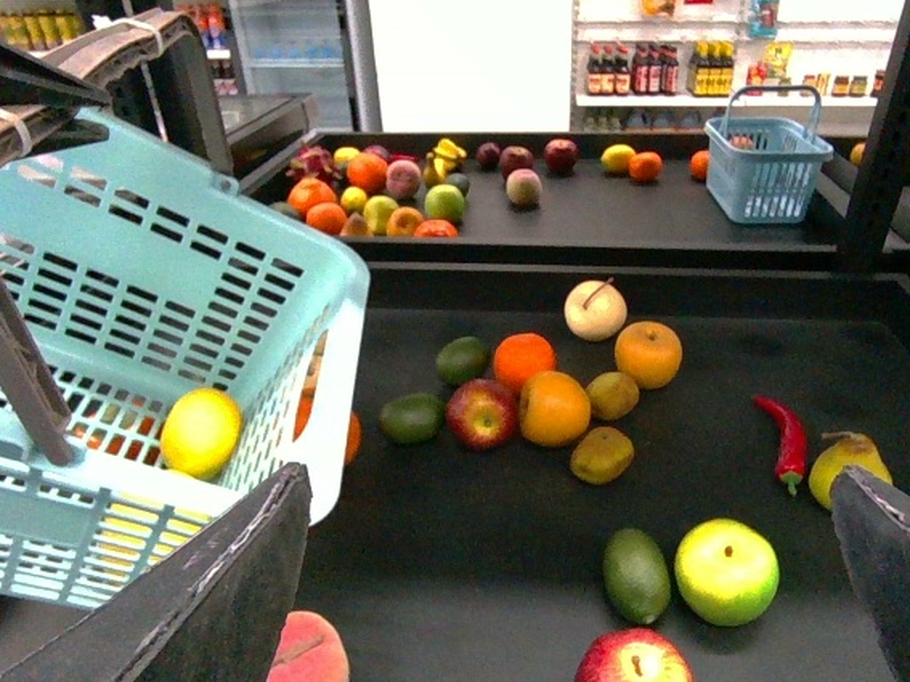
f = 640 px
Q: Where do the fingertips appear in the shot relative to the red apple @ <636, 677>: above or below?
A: above
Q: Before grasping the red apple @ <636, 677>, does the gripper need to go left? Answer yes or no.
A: no
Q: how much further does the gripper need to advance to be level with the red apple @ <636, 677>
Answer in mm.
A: 179 mm
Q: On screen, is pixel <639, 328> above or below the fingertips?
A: above
